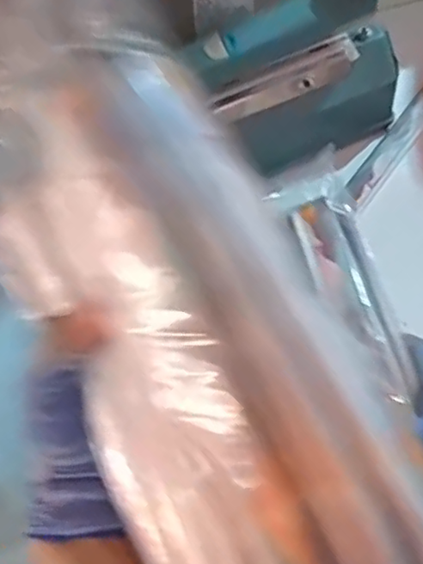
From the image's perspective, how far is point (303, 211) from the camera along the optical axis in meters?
0.464

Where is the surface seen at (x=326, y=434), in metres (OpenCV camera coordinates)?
(0.040, 0.054, 0.210)

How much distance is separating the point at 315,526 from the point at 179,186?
132 millimetres

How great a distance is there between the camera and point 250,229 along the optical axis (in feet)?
0.724

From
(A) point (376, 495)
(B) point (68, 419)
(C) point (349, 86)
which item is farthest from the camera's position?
(C) point (349, 86)

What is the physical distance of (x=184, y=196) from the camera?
0.220 meters

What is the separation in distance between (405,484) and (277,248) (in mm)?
97

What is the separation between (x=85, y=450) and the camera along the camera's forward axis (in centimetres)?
28.0

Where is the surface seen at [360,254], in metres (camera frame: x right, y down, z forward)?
(0.112, -0.021, 0.455)

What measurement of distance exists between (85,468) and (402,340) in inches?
9.53

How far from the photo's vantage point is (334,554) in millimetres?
213

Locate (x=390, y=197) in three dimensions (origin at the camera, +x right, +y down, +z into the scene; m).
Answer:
(0.158, -0.074, 0.533)

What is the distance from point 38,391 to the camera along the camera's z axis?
0.269m

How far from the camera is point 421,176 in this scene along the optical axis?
1.752 ft

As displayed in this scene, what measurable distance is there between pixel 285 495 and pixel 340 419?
35 millimetres

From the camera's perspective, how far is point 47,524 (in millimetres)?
283

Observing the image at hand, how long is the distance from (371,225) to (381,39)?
154 millimetres

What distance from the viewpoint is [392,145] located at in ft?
1.813

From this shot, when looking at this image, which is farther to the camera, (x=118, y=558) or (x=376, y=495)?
(x=118, y=558)

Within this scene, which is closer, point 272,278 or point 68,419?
point 272,278

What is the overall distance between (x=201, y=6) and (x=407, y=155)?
0.729 feet

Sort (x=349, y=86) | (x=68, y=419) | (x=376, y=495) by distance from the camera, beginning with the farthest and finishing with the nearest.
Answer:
(x=349, y=86) → (x=68, y=419) → (x=376, y=495)

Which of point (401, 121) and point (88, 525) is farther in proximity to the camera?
point (401, 121)
